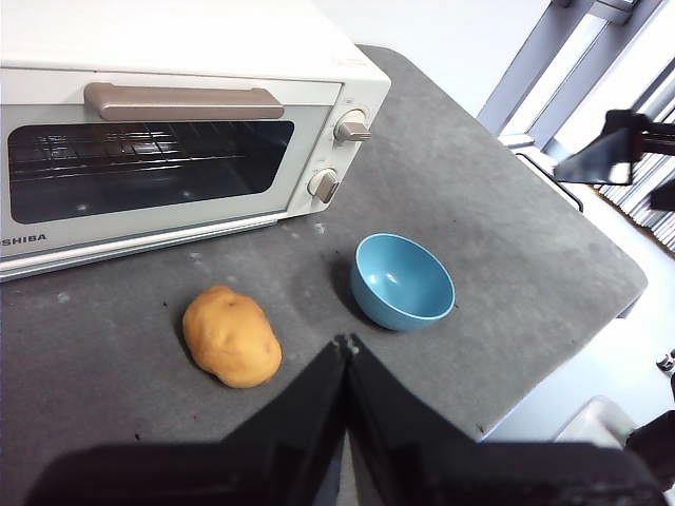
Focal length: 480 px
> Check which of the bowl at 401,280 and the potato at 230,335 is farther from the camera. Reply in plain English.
Checking the bowl at 401,280 against the potato at 230,335, the farther from the camera turns out to be the bowl.
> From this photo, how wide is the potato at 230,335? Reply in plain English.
The span of the potato at 230,335 from edge to edge is 6.9 cm.
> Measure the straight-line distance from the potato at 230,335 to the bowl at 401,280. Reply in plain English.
The straight-line distance between the potato at 230,335 and the bowl at 401,280 is 25.0 cm.
